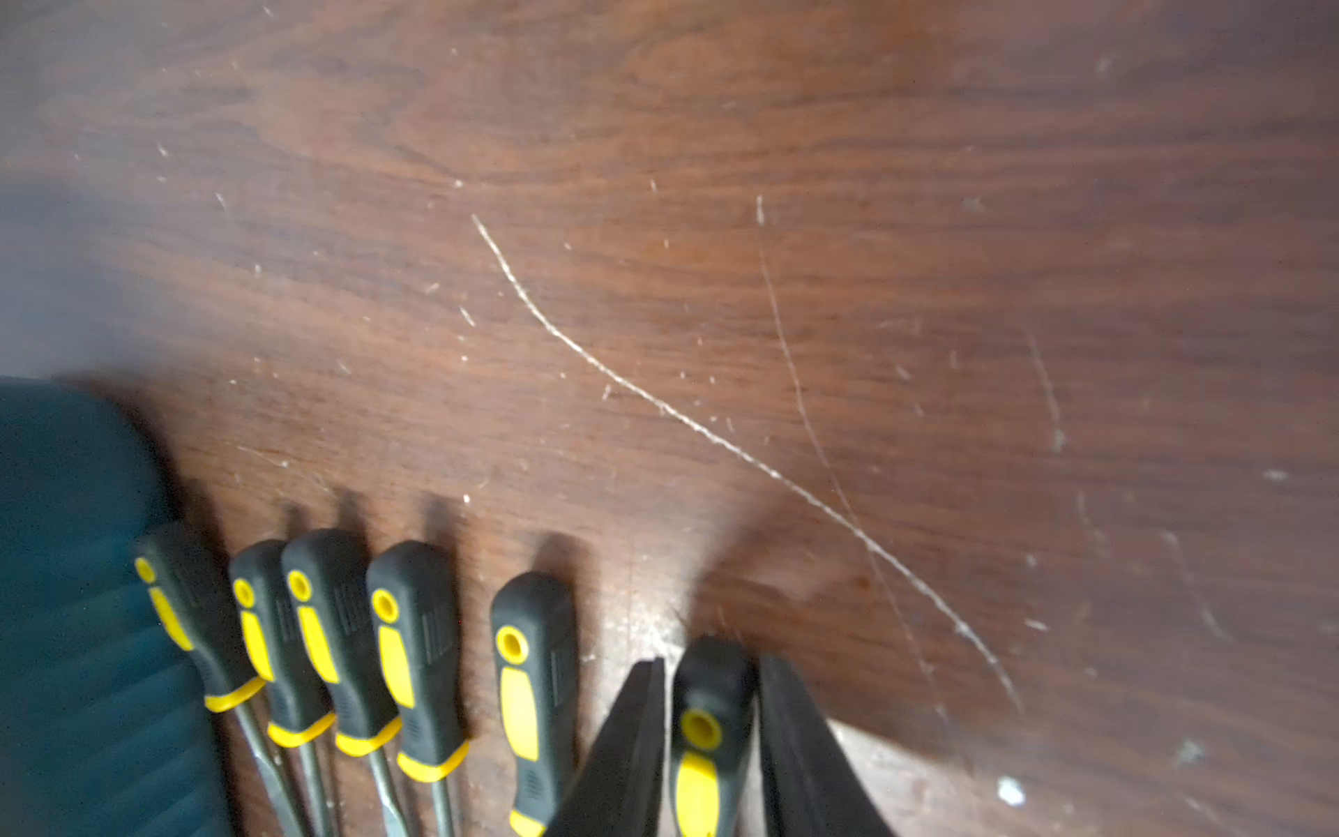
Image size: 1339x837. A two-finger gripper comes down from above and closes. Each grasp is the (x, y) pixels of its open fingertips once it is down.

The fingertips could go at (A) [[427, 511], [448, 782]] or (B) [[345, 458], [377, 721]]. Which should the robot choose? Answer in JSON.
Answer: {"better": "A", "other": "misses"}

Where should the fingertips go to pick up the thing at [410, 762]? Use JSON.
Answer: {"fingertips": [[411, 496], [446, 790]]}

